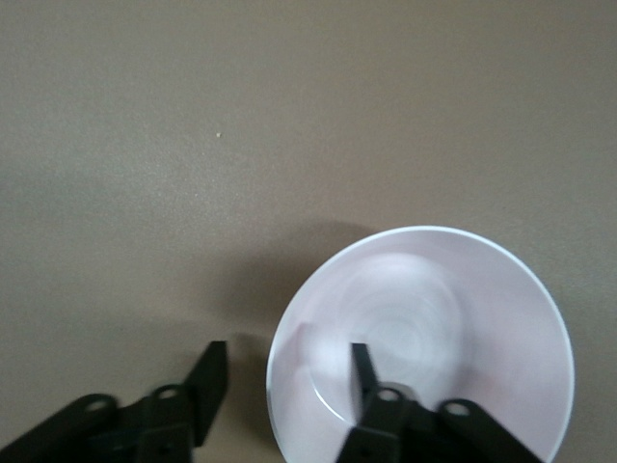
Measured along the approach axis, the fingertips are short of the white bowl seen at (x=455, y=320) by 1.6 centimetres.
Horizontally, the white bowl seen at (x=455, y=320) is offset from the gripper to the right.
